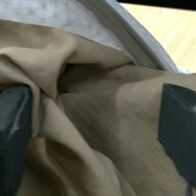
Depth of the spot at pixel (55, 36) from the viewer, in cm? 9.1 cm
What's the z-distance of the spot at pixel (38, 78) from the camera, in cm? 9.3 cm
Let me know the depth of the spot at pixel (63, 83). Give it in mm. 109 mm
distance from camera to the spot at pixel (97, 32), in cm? 9.6 cm
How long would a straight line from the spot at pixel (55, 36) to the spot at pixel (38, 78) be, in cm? 1.6 cm
